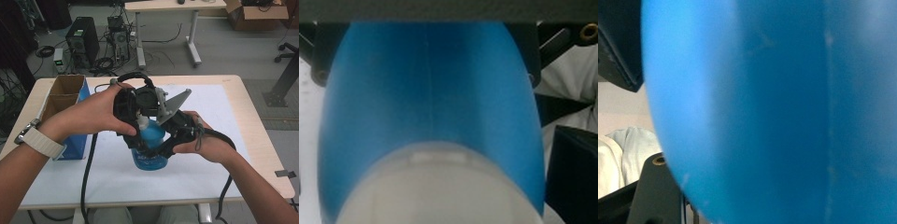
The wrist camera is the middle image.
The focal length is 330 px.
Prompt: The surface at 311,223 farther than the surface at 448,134 by?
Response: About 250 millimeters.

Prompt: How far is the surface at 508,90 located from the surface at 493,32?
Response: About 16 millimeters.

Prompt: Work out how far the surface at 508,90 is from the camera's viewpoint.
Response: About 91 millimeters.

Prompt: Range to the surface at 335,113?
Response: About 78 millimeters.

Prompt: What is the depth value of the surface at 493,32?
Response: About 93 millimeters.

